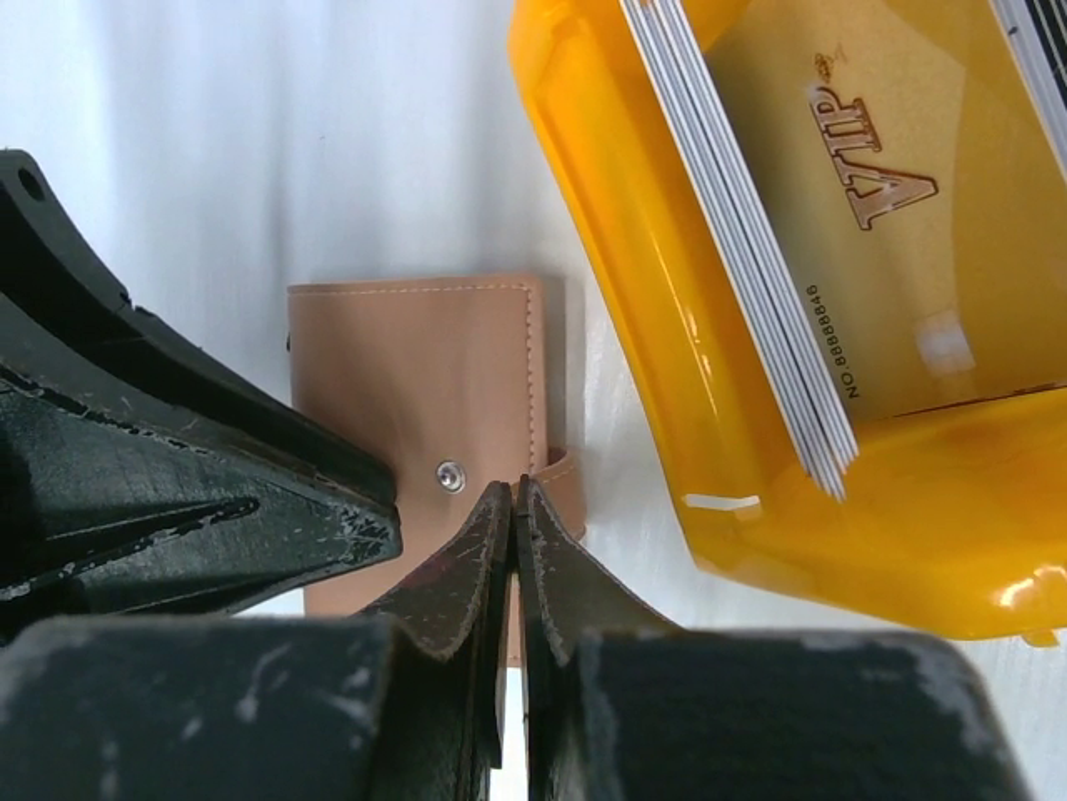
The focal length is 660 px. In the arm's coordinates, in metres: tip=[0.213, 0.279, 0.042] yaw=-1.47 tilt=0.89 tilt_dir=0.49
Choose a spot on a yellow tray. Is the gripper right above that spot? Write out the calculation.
Yellow tray: at (946, 538)
Going straight down, the gripper lands at: (558, 477)
Error right in the image ≈ 0.078 m
Error up in the image ≈ 0.009 m, after correcting for the viewing angle (in raw pixels, the point is below the landing spot)
Image right, in the arm's axes = (cos(yaw), sin(yaw)) = (cos(-1.47), sin(-1.47)) = (0.101, -0.995)
Image up, in the arm's axes = (-sin(yaw), cos(yaw)) = (0.995, 0.101)
Move = error right * image right + error up * image up = 0.078 * (0.101, -0.995) + 0.009 * (0.995, 0.101) = (0.017, -0.077) m
New position = tip + move = (0.213, 0.279) + (0.017, -0.077) = (0.230, 0.202) m
Distance to move = sqrt(0.017^2 + (-0.077)^2) = 0.079 m
Lined up (within 0.02 m)? 0.079 >= 0.02, so no
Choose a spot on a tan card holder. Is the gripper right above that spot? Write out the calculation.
Tan card holder: at (424, 371)
Going straight down, the gripper lands at: (558, 477)
Error right in the image ≈ -0.034 m
Error up in the image ≈ 0.028 m
Image right, in the arm's axes = (cos(yaw), sin(yaw)) = (cos(-1.47), sin(-1.47)) = (0.101, -0.995)
Image up, in the arm's axes = (-sin(yaw), cos(yaw)) = (0.995, 0.101)
Move = error right * image right + error up * image up = -0.034 * (0.101, -0.995) + 0.028 * (0.995, 0.101) = (0.024, 0.037) m
New position = tip + move = (0.213, 0.279) + (0.024, 0.037) = (0.237, 0.316) m
Distance to move = sqrt(0.024^2 + 0.037^2) = 0.044 m
Lined up (within 0.02 m)? 0.044 >= 0.02, so no
